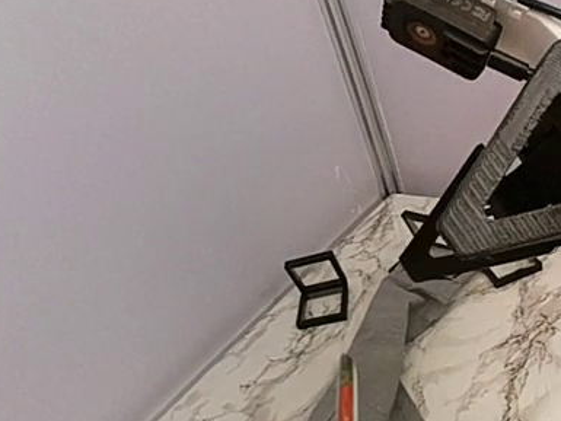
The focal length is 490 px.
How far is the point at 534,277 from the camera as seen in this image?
552mm

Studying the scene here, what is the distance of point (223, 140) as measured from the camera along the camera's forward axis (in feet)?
2.235

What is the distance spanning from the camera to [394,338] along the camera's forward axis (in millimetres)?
513

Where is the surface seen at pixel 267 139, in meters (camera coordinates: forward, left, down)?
(0.735, 0.020, -0.107)

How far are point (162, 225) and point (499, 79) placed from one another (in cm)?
52.3

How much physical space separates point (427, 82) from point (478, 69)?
0.595 m

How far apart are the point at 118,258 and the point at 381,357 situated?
0.334 m

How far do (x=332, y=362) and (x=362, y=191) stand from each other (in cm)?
39.3

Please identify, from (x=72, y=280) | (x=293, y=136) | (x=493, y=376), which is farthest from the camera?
(x=293, y=136)

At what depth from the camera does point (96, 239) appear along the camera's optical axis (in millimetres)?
565

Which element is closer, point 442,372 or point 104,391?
point 442,372

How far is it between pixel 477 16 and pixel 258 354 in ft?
1.755

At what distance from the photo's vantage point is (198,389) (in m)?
0.616

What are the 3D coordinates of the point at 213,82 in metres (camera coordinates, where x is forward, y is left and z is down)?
(0.665, 0.095, -0.177)

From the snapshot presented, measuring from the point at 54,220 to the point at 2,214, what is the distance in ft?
0.210

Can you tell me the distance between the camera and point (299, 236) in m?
0.788

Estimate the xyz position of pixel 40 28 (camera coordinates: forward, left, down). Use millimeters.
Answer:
(499, 279, -212)

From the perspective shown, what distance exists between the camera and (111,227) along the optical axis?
57.8 cm

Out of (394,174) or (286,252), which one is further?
(394,174)

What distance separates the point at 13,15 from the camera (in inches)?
18.76

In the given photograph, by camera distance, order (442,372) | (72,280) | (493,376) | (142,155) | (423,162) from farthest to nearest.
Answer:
1. (423,162)
2. (142,155)
3. (72,280)
4. (442,372)
5. (493,376)

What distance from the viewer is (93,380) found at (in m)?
0.563
